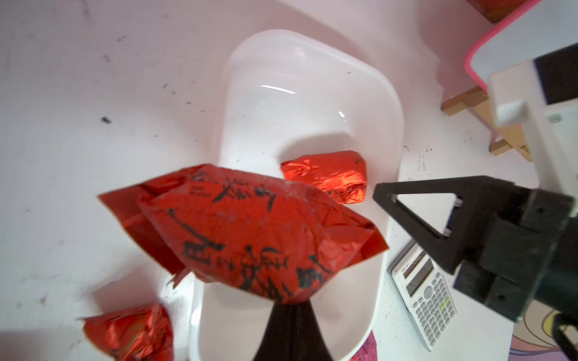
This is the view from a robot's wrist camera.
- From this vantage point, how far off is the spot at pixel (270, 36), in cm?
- 14.0 cm
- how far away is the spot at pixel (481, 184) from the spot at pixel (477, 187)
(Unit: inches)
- 0.1 in
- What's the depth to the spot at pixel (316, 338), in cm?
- 6.1 cm
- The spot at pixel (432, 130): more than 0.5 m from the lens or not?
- No
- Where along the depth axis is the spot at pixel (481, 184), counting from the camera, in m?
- 0.131 m
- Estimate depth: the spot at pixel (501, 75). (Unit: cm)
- 13.3 cm
